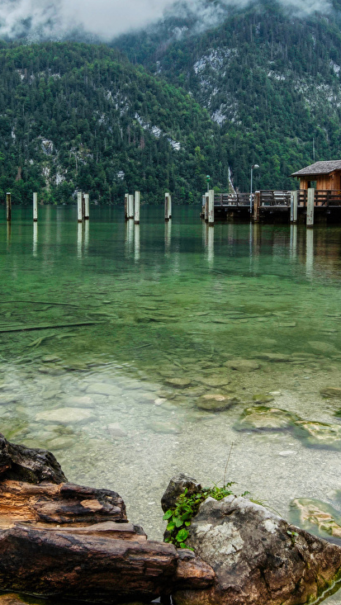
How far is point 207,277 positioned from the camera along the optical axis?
19213mm

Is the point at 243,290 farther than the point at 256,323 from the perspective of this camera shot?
Yes

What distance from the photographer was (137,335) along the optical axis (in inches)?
414

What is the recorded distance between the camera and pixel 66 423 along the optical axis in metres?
6.27

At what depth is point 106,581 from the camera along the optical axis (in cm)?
333

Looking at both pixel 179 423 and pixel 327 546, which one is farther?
pixel 179 423

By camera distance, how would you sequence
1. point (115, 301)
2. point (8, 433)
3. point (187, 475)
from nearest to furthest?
point (187, 475), point (8, 433), point (115, 301)

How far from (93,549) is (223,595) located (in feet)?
2.67

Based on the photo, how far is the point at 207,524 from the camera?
3711 mm

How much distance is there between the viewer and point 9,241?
3678 cm

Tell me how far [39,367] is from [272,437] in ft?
13.4

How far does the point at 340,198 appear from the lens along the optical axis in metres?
52.6

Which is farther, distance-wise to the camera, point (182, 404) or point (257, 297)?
point (257, 297)

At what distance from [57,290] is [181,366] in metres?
8.39

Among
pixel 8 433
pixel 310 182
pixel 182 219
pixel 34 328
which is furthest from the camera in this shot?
pixel 182 219

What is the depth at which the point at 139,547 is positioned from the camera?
3.34 metres

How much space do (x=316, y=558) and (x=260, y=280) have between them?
1514 cm

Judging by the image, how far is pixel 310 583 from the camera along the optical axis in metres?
3.40

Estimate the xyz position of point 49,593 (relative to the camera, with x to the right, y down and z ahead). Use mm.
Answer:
(-719, 1730, 3381)

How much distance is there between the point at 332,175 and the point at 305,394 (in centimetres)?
5274

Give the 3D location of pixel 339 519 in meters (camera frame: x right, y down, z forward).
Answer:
(1.28, 1.65, 4.17)

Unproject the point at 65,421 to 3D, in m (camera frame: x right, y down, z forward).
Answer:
(-1.17, 1.33, 6.32)

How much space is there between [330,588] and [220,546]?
28.8 inches
